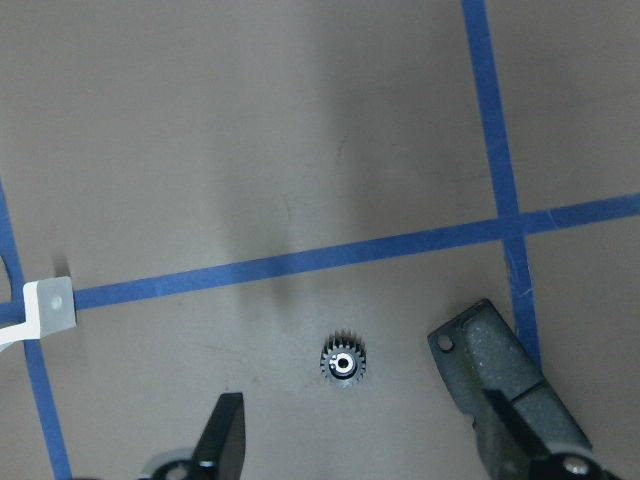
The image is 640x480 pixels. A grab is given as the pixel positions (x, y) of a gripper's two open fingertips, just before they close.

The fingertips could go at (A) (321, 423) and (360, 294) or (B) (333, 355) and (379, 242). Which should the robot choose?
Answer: A

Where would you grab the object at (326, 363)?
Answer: [[334, 397], [350, 322]]

